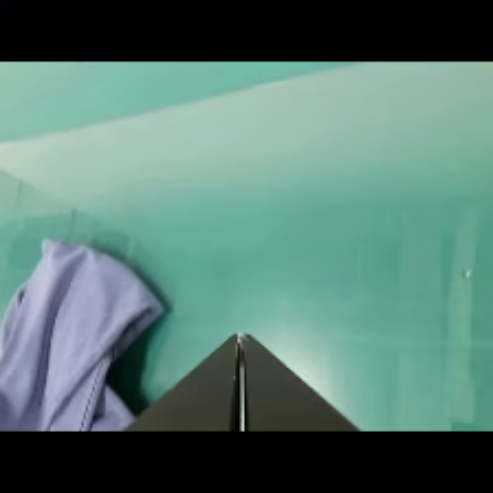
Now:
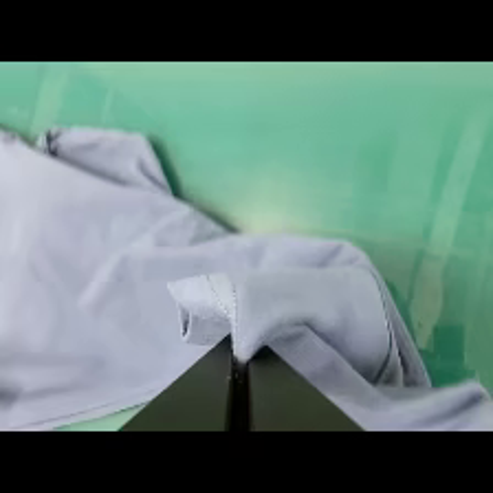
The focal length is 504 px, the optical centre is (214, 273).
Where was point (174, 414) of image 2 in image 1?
on the gripper
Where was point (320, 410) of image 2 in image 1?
on the gripper
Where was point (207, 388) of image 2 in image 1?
on the gripper
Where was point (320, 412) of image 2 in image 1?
on the gripper
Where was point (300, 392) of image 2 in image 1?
on the gripper
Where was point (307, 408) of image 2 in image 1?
on the gripper
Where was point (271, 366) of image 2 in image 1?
on the gripper
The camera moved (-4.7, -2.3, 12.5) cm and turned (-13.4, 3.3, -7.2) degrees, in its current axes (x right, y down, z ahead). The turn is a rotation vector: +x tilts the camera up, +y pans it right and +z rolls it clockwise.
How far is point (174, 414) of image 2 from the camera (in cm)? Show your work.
In image 1: it moves with the camera, so can't triangulate
Depth ≈ 11.1 cm
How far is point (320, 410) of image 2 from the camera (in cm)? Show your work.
In image 1: it moves with the camera, so can't triangulate
Depth ≈ 11.4 cm
